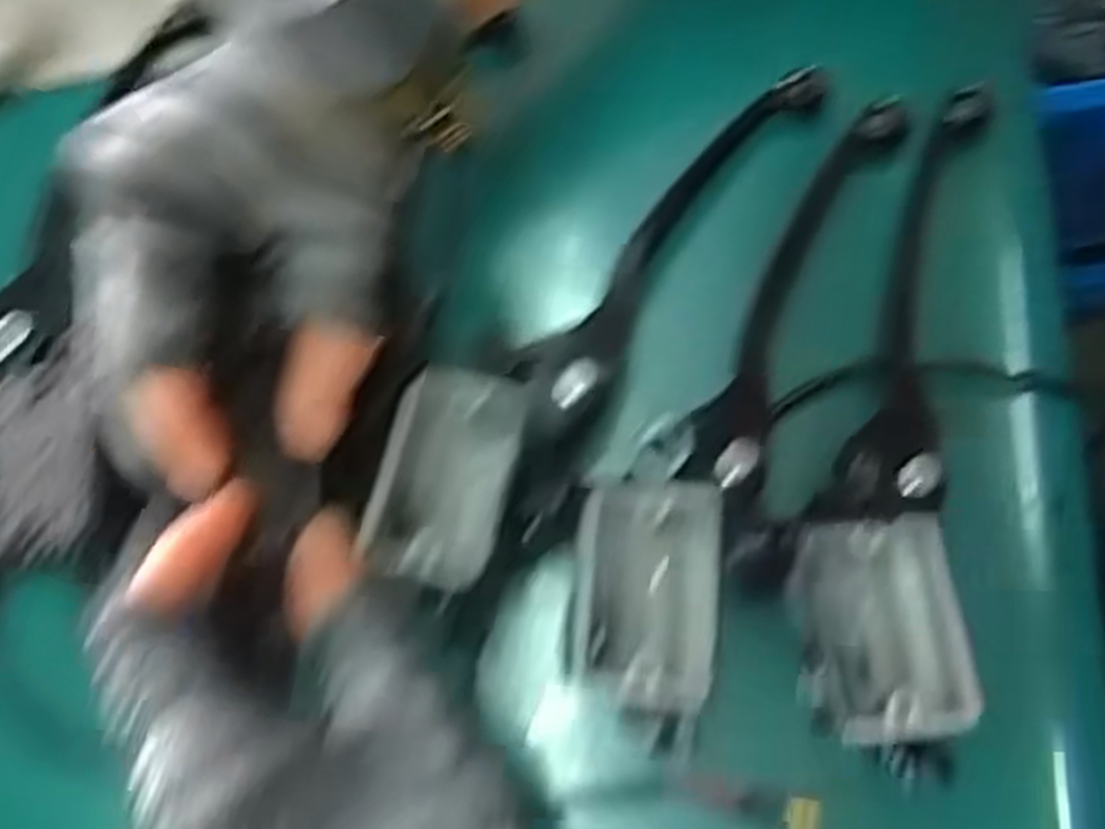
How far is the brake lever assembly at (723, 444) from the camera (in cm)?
33.8
